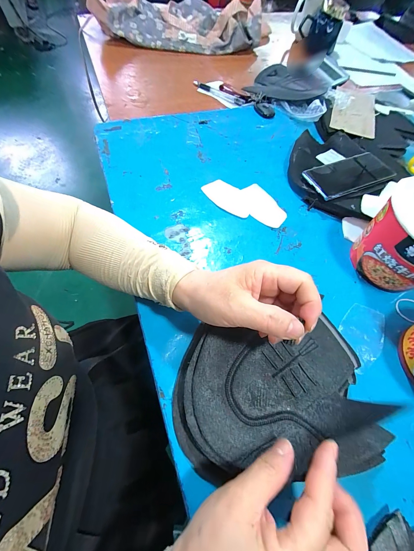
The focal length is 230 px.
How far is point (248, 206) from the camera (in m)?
0.388
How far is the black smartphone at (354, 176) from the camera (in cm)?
39.6
